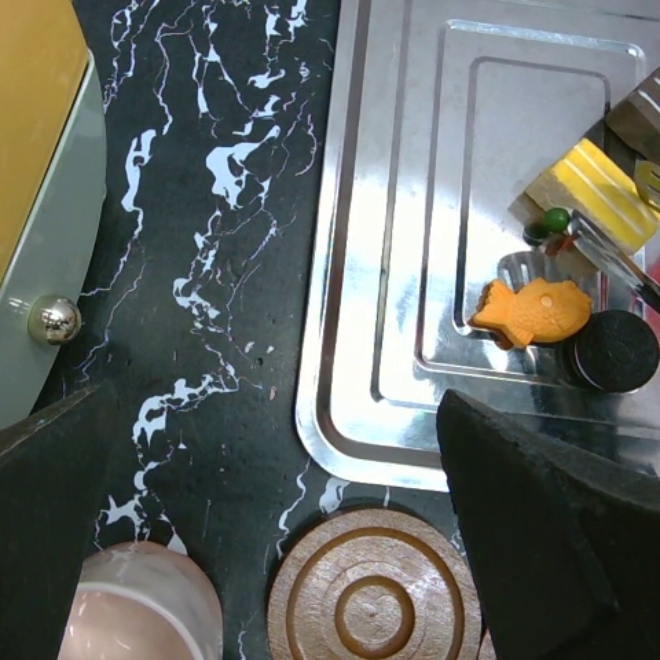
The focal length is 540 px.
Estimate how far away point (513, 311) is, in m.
0.29
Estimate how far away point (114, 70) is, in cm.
32.3
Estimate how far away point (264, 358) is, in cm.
29.9
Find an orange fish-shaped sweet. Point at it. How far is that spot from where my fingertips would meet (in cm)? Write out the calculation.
Where the fingertips would meet: at (275, 402), depth ≈ 14.9 cm
Orange fish-shaped sweet: at (546, 312), depth ≈ 29.1 cm
Forward = object depth - fingertip depth = 29.1 - 14.9 = 14.2 cm
Right of the fingertips ≈ 14.6 cm
Down from the fingertips ≈ -3.0 cm
Straight-line distance = √(forward² + right² + down²) = √(14.2² + 14.6² + (-3.0)²) = 20.6 cm
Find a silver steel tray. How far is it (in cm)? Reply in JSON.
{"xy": [461, 96], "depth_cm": 32.5}
